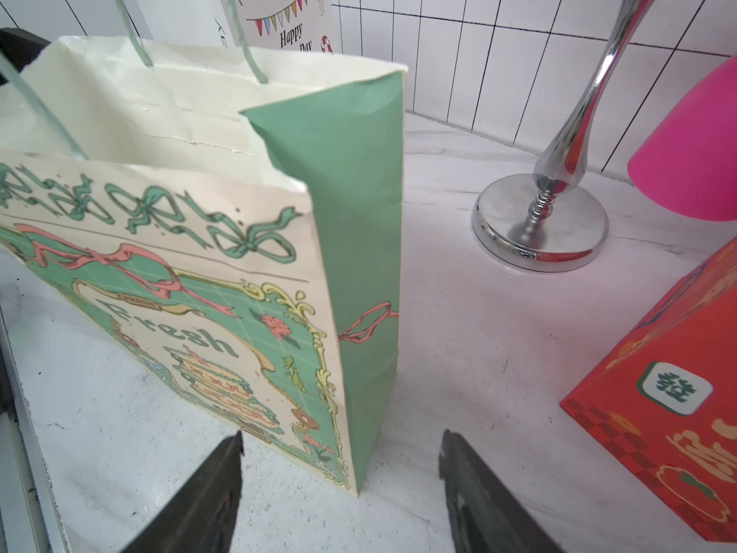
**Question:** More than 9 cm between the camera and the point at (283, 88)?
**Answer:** yes

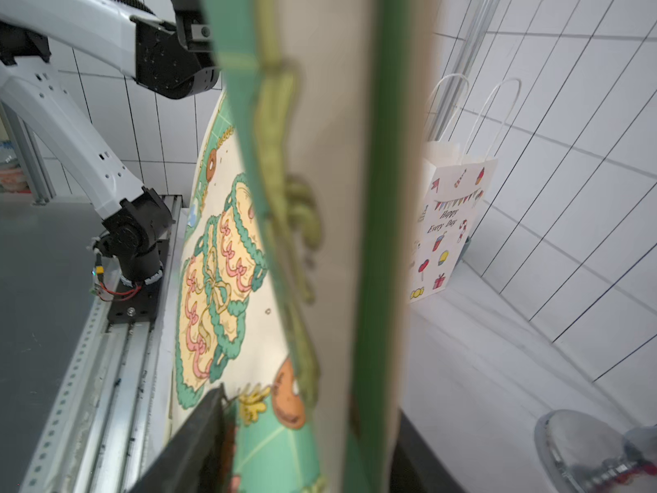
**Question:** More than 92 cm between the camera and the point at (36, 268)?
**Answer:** no

